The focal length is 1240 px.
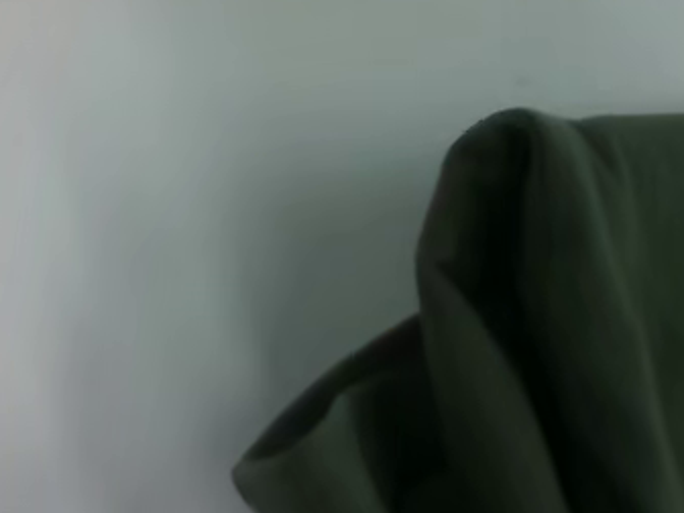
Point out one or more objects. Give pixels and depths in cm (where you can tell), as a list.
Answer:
- navy green shirt [678, 432]
- white table [9, 149]: 24.2 cm

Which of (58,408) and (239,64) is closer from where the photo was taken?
(58,408)

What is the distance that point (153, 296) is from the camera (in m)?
0.24

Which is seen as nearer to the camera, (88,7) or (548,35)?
(88,7)

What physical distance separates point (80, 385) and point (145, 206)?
38 mm

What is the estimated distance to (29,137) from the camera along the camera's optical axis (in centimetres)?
24.4

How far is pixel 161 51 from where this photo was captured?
0.26 metres

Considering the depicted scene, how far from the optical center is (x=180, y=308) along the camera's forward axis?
0.24m

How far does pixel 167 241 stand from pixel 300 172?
0.108 ft

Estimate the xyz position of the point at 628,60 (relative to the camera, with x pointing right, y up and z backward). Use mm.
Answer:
(69, 48, -301)

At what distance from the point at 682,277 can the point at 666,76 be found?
2.09 inches

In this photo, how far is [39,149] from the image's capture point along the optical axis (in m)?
0.24

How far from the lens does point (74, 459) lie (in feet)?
0.75

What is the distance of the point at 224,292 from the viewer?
248 millimetres

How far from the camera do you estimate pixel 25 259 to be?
9.33 inches

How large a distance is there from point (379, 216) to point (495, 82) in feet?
0.15

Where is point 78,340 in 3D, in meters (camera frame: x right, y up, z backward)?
(-0.050, -0.016, -0.236)
